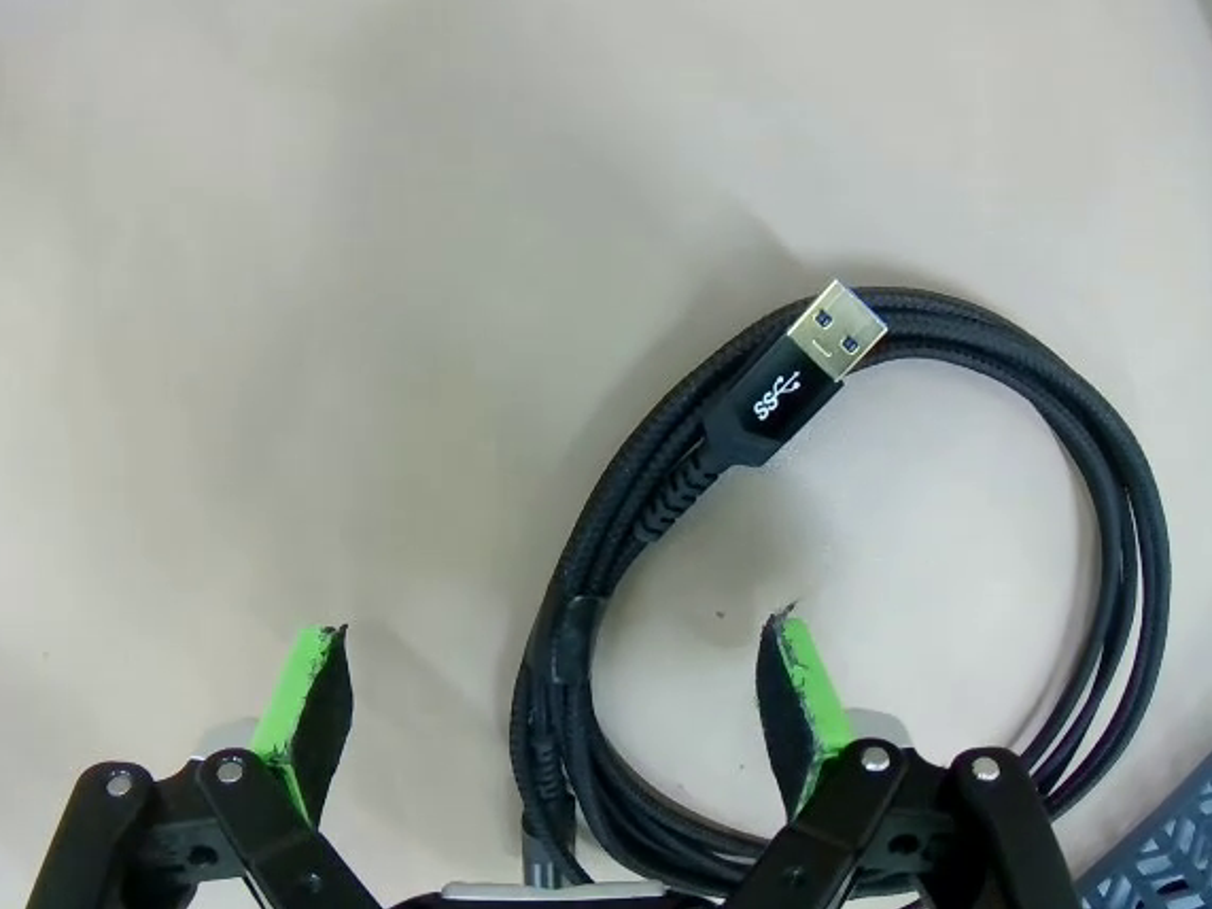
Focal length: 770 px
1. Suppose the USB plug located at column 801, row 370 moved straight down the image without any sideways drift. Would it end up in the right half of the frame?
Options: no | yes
yes
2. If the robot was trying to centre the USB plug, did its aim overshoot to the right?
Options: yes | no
no
